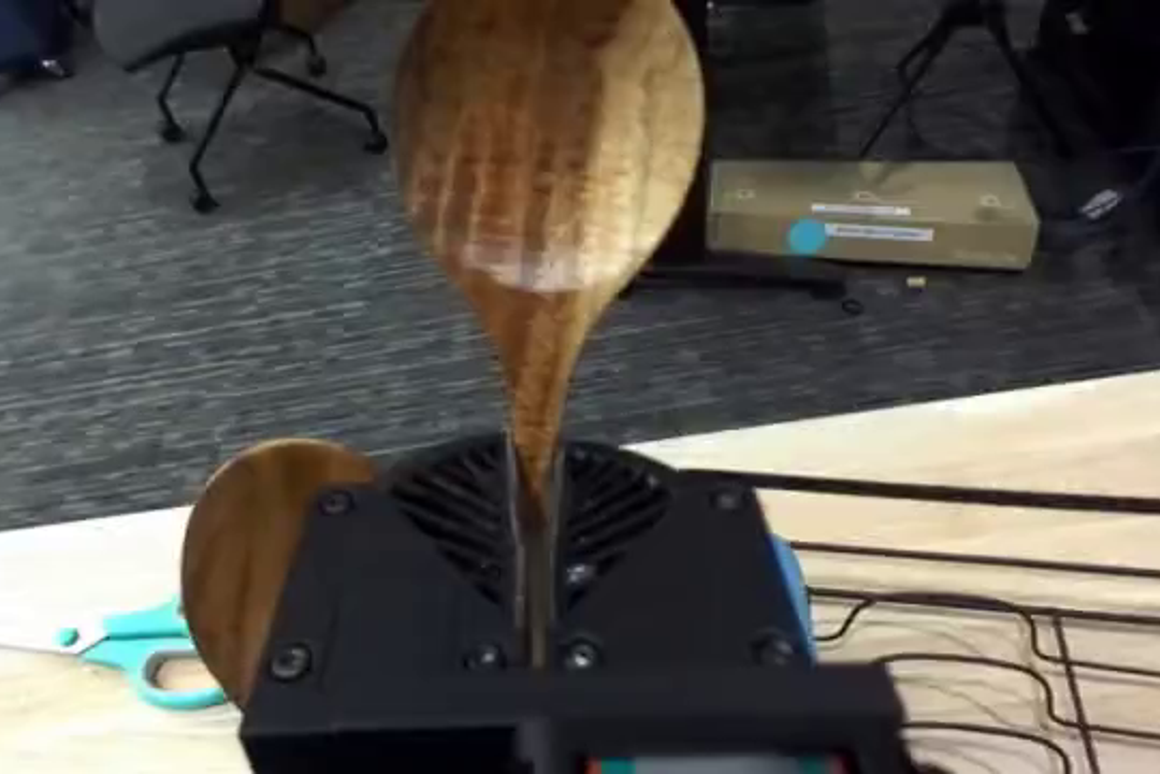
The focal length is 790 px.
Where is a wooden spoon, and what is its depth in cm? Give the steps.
Pixel: (250, 512)
Edges: (197, 645), (311, 441)
Span in pixels = √((311 − 197)² + (645 − 441)²) = 234 px
Real span ≈ 6.3 cm
Depth = focal length × real span / span in pixels = 790 × 6.3 / 234 = 21.3 cm
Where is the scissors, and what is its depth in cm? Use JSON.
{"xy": [136, 641], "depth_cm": 42.6}
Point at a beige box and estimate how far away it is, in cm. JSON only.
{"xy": [933, 213], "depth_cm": 168.1}
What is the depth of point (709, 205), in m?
1.766
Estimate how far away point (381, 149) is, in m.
2.345
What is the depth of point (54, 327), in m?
2.011
